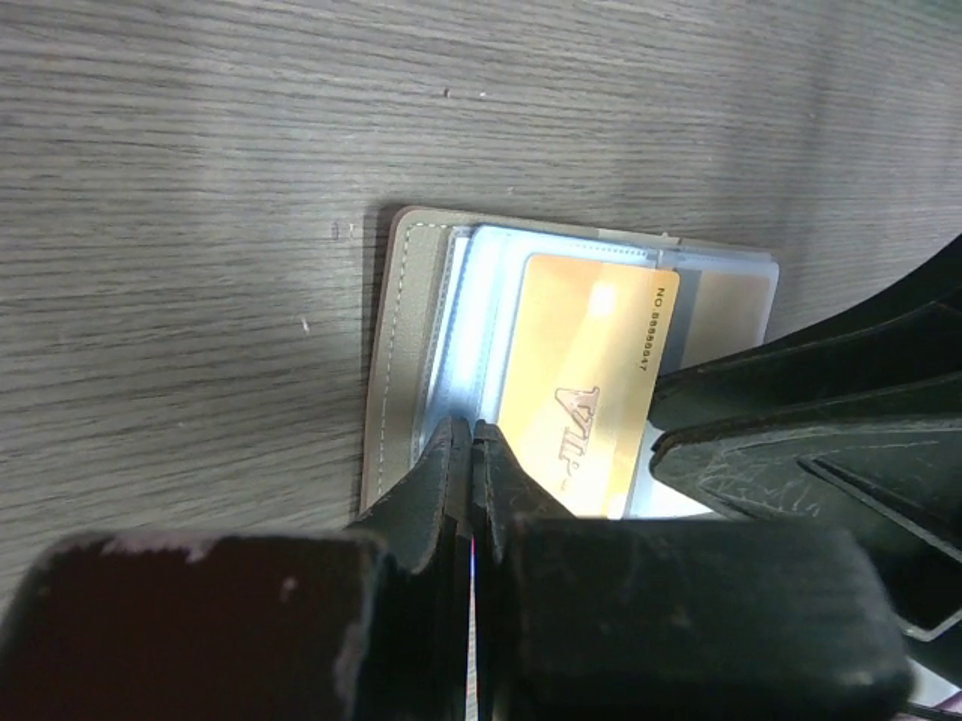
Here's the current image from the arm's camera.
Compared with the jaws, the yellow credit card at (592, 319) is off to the right.
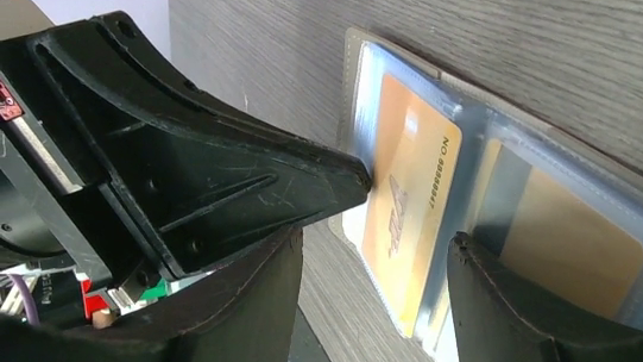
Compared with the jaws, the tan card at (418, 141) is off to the right.
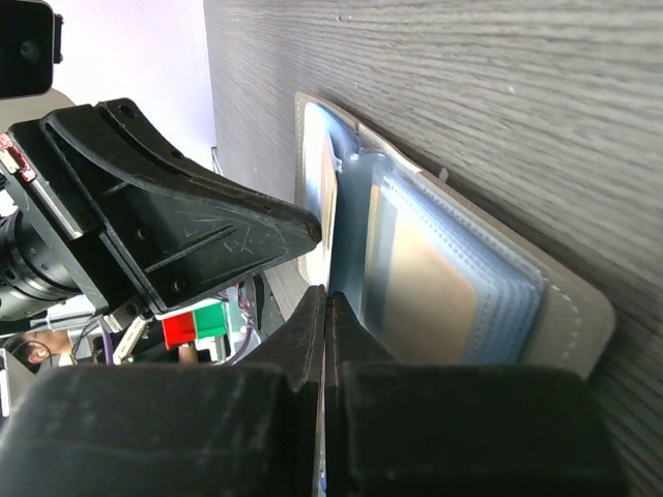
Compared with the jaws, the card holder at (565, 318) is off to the right.
